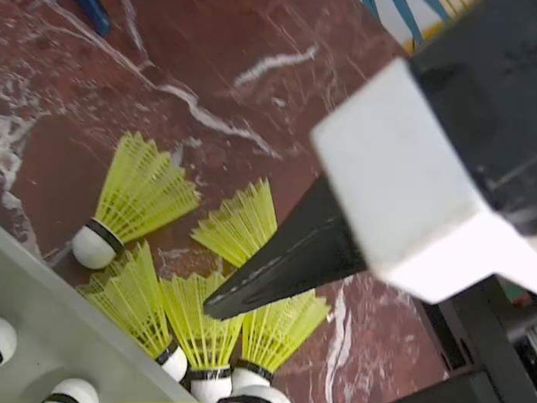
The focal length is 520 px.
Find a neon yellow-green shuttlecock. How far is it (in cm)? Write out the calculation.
Pixel: (208, 336)
Edges: (181, 343), (241, 325)
Span in the image = √((241 - 181)² + (343 - 325)²) = 63 px
True span ≈ 3.9 cm
Depth = focal length · true span / span in the image = 520 · 3.9 / 63 = 32.2 cm
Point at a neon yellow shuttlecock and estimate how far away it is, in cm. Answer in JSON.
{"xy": [122, 288], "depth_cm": 27.9}
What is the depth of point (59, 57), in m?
0.38
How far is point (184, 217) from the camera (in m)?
0.38
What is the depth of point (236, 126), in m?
0.44
